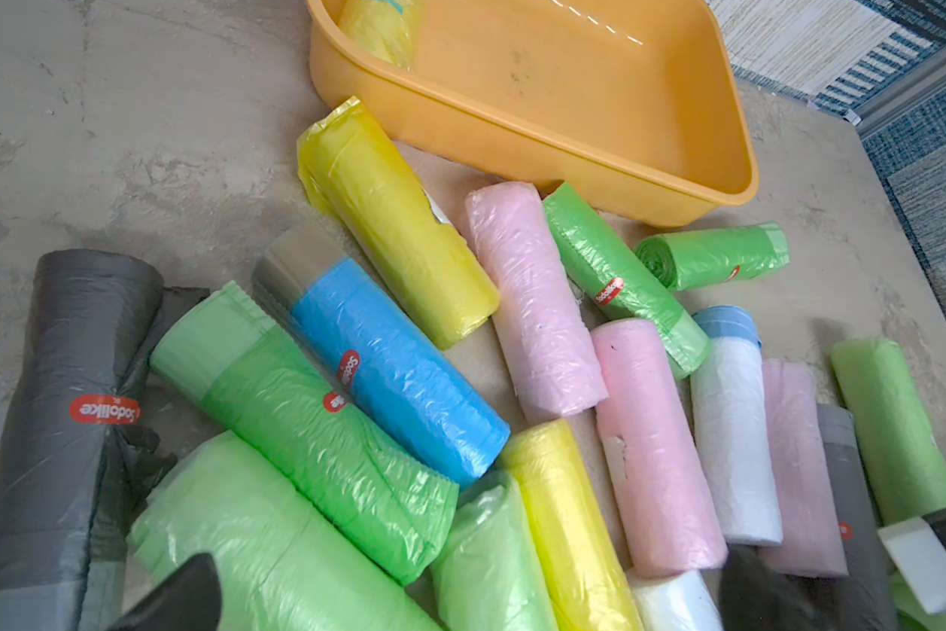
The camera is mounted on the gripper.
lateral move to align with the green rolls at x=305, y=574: 6.2 centimetres left
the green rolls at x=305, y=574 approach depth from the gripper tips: 6.1 centimetres
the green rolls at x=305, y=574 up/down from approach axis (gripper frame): 8.8 centimetres down
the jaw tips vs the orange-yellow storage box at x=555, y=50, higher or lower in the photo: lower
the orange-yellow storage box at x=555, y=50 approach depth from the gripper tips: 43.0 centimetres
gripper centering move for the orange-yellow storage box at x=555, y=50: 7.5 centimetres right / 5.9 centimetres up
